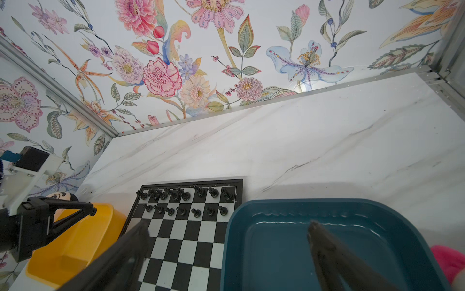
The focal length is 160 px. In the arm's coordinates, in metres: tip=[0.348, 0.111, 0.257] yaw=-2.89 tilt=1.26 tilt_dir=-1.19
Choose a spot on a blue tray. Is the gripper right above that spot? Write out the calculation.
Blue tray: pixel (267, 257)
Spot straight below the gripper: (282, 276)
Gap right in the image ≈ -0.019 m
Gap up in the image ≈ 0.026 m
Image right, in the arm's axes = (cos(yaw), sin(yaw)) = (cos(-2.89), sin(-2.89)) = (-0.969, -0.249)
Image up, in the arm's axes = (-sin(yaw), cos(yaw)) = (0.249, -0.969)
Move = gap right × image right + gap up × image up = -0.019 × (-0.969, -0.249) + 0.026 × (0.249, -0.969) = (0.025, -0.020) m
Goal = tip + move = (0.348, 0.111) + (0.025, -0.020) = (0.373, 0.091) m
Length of the move = √(0.025² + (-0.020)²) = 0.032 m
Lined up (within 0.02 m)? 0.032 ≥ 0.02, so no
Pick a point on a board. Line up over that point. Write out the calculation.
Board: pixel (183, 262)
Spot straight below the gripper: (282, 276)
Gap right in the image ≈ -0.178 m
Gap up in the image ≈ 0.027 m
Image right, in the arm's axes = (cos(yaw), sin(yaw)) = (cos(-2.89), sin(-2.89)) = (-0.969, -0.249)
Image up, in the arm's axes = (-sin(yaw), cos(yaw)) = (0.249, -0.969)
Move = gap right × image right + gap up × image up = -0.178 × (-0.969, -0.249) + 0.027 × (0.249, -0.969) = (0.179, 0.018) m
Goal = tip + move = (0.348, 0.111) + (0.179, 0.018) = (0.527, 0.129) m
Length of the move = √(0.179² + 0.018²) = 0.180 m
Lined up before moving (within 0.02 m)? 0.180 ≥ 0.02, so no
